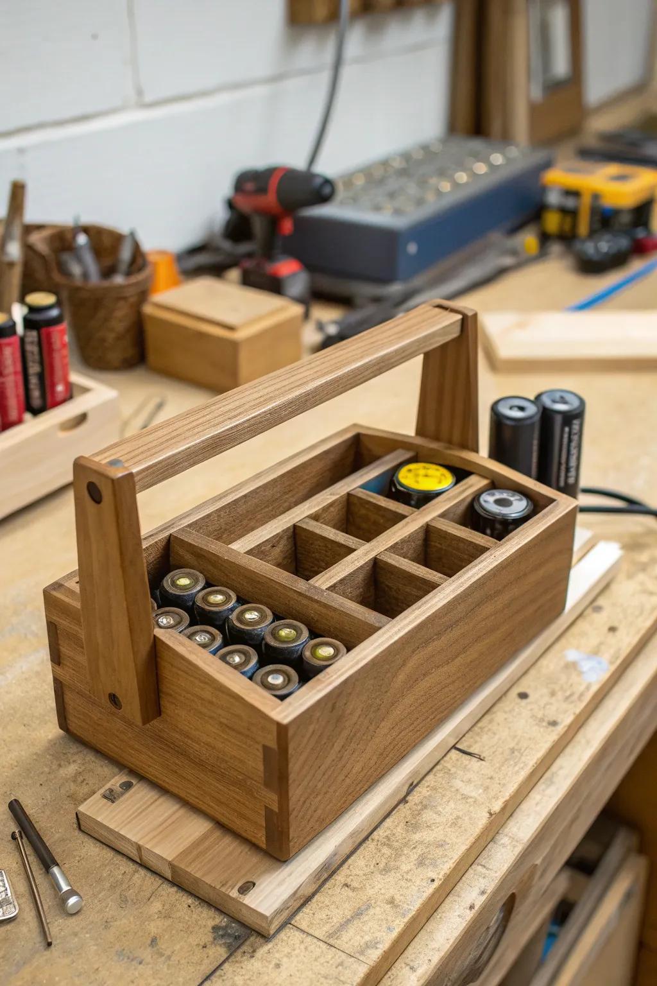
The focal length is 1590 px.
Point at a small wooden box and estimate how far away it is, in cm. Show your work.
Location: (312, 578)
Endpoints: (103, 752), (474, 448)
Apparent size = √((474 - 103)² + (752 - 448)²) = 480 px
Actual size ≈ 34.4 cm
Distance = focal length · actual size / apparent size = 1590 · 34.4 / 480 = 114.0 cm
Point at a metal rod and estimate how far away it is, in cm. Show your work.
Location: (33, 886)
Endpoints: (16, 830), (51, 945)
Apparent size = √((51 - 16)² + (945 - 830)²) = 120 px
Actual size ≈ 8.2 cm
Distance = focal length · actual size / apparent size = 1590 · 8.2 / 120 = 108.6 cm
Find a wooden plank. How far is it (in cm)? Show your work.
Location: (330, 846)
Endpoints: (169, 877), (618, 562)
Apparent size = √((618 - 169)² + (877 - 562)²) = 548 px
Actual size ≈ 38.4 cm
Distance = focal length · actual size / apparent size = 1590 · 38.4 / 548 = 111.4 cm
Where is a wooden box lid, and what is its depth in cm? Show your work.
Location: (224, 303)
Endpoints: (149, 300), (301, 310)
Apparent size = √((301 - 149)² + (310 - 300)²) = 152 px
Actual size ≈ 16.7 cm
Distance = focal length · actual size / apparent size = 1590 · 16.7 / 152 = 174.7 cm
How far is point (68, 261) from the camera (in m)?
1.74
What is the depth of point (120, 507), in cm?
103.2
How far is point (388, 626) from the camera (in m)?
1.10
